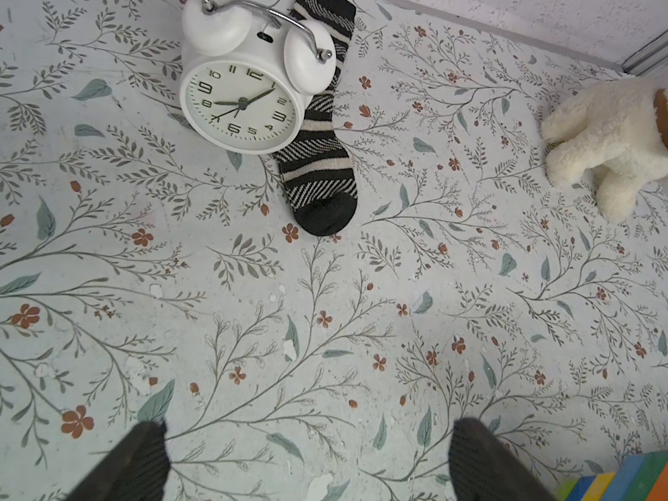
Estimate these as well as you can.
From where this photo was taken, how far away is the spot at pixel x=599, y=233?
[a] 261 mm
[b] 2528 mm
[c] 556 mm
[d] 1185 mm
[c]

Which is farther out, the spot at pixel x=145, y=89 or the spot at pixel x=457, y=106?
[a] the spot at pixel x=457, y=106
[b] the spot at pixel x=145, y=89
[a]

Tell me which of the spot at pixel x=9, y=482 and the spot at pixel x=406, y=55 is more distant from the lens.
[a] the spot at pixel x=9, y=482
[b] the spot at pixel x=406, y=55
[b]

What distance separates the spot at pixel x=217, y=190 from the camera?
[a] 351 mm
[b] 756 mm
[a]

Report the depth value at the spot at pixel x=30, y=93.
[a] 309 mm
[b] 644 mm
[a]

